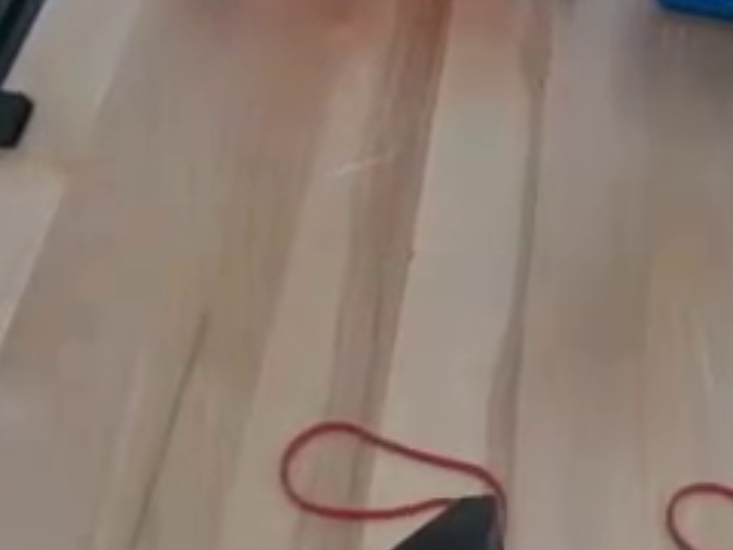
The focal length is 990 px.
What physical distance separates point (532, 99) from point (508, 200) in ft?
0.19

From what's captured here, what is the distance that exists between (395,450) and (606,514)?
0.250ft

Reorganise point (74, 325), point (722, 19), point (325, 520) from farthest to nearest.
point (722, 19) → point (74, 325) → point (325, 520)

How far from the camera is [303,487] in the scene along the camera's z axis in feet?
1.12

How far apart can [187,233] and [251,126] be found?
0.198 ft

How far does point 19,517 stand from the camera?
346mm

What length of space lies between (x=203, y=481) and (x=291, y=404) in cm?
4.0

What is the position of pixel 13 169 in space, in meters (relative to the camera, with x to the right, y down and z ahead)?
(-0.138, -0.041, 0.438)

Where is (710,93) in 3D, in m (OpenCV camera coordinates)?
(0.154, -0.082, 0.435)

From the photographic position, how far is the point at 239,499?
34.1 centimetres

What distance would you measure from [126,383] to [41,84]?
0.524ft

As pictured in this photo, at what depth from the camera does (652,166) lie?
0.41 metres

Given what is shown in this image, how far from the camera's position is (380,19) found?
1.566 feet

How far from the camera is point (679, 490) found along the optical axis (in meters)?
0.33

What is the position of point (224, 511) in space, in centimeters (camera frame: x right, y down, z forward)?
(-4.6, 7.9, 33.9)

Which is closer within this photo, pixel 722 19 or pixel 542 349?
pixel 542 349

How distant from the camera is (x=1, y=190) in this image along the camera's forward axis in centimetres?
43.2

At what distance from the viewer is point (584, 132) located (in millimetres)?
427

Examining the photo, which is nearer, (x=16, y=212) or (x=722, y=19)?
(x=16, y=212)

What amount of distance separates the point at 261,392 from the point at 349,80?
158mm

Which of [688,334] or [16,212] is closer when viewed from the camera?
[688,334]

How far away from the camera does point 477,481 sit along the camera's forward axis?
0.34 metres

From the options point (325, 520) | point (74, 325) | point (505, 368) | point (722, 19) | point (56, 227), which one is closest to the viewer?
point (325, 520)
